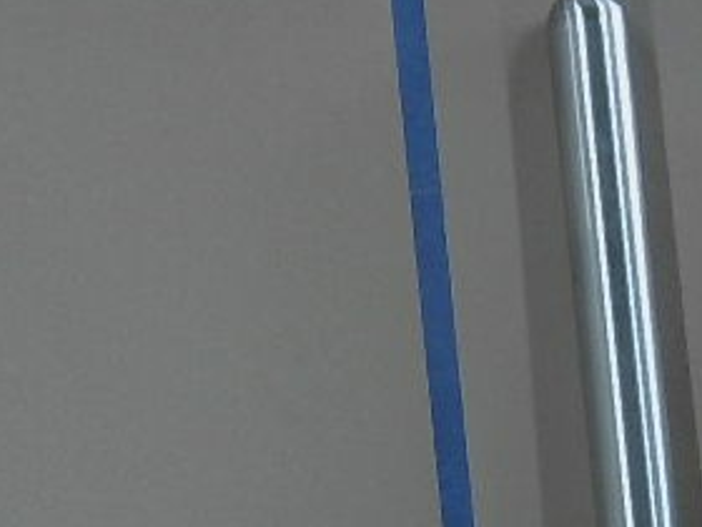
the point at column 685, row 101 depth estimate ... 356 mm
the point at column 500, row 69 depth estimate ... 357 mm
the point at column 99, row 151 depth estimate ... 358 mm
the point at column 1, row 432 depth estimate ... 359 mm
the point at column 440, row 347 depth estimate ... 357 mm
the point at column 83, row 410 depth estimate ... 358 mm
